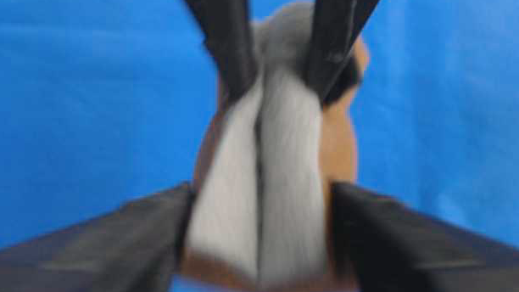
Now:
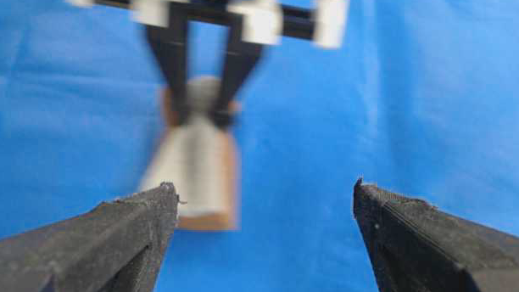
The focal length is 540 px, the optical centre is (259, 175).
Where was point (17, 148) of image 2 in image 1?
out of view
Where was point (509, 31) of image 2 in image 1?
out of view
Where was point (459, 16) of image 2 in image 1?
out of view
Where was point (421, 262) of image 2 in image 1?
on the gripper
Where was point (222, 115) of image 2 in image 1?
moved
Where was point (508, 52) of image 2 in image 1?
out of view
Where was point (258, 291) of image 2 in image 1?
out of view
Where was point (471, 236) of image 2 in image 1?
on the gripper
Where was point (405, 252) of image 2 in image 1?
on the gripper
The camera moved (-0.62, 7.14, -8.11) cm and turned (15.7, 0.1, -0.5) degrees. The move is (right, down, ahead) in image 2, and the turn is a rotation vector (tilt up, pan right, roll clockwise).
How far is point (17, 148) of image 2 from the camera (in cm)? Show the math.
In image 1: out of view, so can't triangulate
Depth ≈ 35.2 cm
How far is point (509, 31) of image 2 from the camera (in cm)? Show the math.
In image 1: out of view, so can't triangulate
Depth ≈ 42.4 cm
